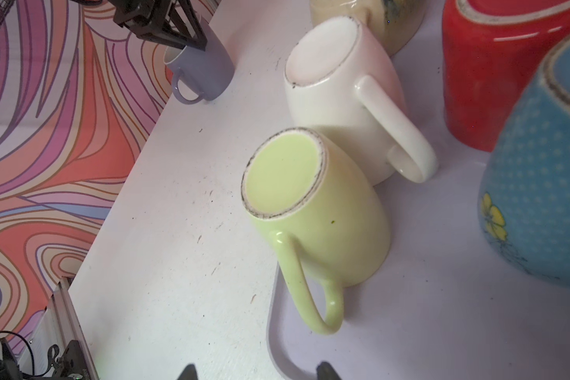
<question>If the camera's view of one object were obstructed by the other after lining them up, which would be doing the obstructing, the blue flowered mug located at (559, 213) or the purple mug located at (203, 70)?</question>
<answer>the blue flowered mug</answer>
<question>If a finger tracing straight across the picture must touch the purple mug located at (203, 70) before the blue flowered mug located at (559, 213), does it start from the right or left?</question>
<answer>left</answer>
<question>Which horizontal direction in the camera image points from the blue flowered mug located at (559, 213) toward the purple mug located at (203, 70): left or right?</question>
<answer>left</answer>
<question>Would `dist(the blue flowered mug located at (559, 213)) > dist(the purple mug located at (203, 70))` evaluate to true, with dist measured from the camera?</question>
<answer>no</answer>
